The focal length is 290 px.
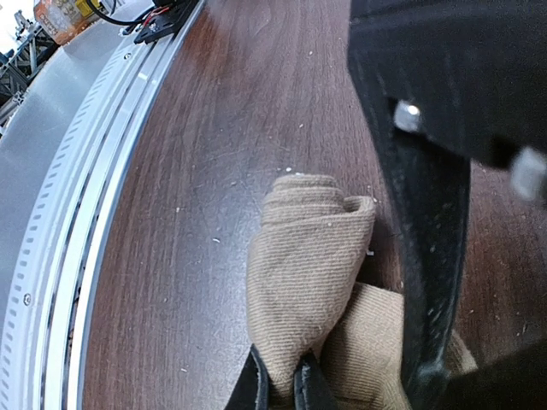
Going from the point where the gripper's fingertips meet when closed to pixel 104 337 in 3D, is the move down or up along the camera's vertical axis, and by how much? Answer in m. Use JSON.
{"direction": "down", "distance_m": 0.022}

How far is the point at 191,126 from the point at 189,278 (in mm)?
102

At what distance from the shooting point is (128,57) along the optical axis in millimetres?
285

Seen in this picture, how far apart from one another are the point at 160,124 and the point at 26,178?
8.57 inches

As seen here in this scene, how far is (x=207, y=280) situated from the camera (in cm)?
13.0

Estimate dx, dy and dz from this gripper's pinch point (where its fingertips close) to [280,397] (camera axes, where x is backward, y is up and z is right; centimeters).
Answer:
(2.5, 0.1, -0.1)

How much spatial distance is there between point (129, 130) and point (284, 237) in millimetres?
187

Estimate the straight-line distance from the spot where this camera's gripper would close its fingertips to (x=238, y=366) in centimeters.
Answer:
2.7

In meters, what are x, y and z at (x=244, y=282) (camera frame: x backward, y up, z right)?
(-0.124, -0.035, -0.014)

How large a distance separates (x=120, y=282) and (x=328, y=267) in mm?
125

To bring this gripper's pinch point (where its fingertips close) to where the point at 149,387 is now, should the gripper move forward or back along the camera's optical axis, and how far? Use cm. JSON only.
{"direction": "forward", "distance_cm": 2.0}

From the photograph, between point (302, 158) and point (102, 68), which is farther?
point (102, 68)

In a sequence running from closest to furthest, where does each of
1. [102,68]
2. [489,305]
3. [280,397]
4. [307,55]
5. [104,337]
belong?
1. [280,397]
2. [489,305]
3. [104,337]
4. [307,55]
5. [102,68]

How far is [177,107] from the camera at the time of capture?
20.1 cm

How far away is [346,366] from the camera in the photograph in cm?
8.6

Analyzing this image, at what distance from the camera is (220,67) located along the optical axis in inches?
8.20

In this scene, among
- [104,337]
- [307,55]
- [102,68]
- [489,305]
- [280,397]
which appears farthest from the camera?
[102,68]

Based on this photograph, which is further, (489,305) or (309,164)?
(309,164)

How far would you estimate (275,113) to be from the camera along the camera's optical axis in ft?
0.541

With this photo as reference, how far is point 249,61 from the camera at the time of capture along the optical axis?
0.200 m

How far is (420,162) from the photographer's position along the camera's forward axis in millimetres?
43

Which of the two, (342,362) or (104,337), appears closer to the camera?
(342,362)

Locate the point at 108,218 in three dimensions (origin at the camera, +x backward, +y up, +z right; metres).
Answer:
(-0.171, -0.010, -0.113)

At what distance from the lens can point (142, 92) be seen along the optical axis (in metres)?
0.231

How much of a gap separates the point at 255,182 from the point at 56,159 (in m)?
0.233

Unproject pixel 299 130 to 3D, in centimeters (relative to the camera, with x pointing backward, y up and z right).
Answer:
(-15.3, 3.9, 1.2)

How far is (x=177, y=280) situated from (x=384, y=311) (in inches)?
3.81
